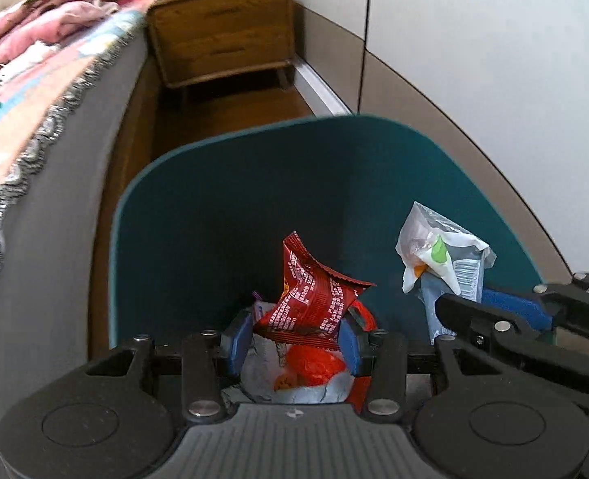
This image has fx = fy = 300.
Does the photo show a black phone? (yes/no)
no

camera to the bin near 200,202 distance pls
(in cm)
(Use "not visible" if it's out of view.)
About 22.5cm from the camera.

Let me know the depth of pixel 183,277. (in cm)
I'd estimate 22.8cm.

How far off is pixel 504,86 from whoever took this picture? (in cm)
It's about 26.9cm away.

